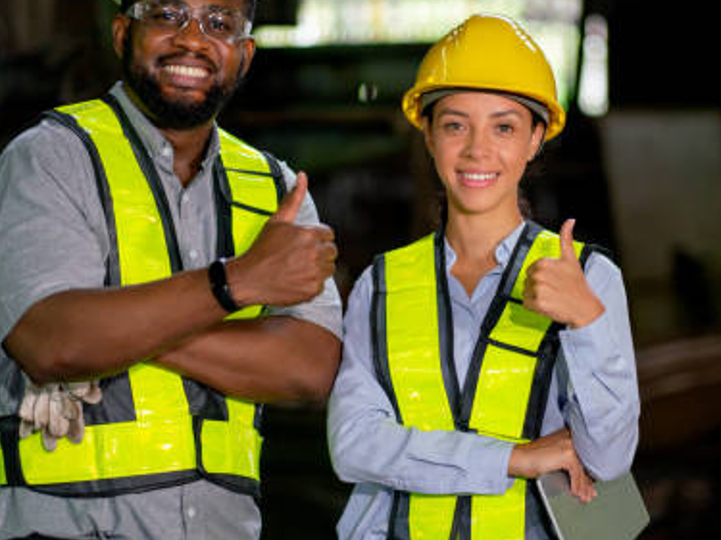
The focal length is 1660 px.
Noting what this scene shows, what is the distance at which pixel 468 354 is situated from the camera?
8.15 ft

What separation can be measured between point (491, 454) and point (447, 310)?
0.80 feet

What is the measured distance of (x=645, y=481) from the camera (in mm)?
9604

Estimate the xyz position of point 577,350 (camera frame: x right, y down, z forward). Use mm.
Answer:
(306, 114, 2330)

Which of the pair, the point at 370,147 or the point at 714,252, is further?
the point at 714,252

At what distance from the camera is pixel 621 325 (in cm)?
239

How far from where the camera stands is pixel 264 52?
327 inches

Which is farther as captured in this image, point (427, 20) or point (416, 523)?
point (427, 20)

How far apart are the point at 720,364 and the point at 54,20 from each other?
9628 mm

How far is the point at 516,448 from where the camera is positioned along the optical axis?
241 cm

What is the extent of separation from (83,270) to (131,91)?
0.37 m

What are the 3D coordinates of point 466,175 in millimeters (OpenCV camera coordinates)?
(161, -144, 2531)

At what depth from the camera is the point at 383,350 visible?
2522 mm

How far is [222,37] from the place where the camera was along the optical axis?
2.54 metres

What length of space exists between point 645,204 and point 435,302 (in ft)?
23.7

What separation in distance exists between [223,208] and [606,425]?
2.25ft

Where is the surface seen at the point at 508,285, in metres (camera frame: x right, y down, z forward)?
(0.22, 0.02, 2.51)

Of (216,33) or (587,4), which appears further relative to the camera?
(587,4)

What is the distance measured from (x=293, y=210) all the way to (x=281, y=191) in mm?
336

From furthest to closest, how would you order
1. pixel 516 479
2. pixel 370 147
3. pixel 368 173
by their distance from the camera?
pixel 368 173 → pixel 370 147 → pixel 516 479

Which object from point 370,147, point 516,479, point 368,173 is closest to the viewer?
point 516,479

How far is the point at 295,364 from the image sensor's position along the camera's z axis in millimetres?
2497

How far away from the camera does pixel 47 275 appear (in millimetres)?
2297
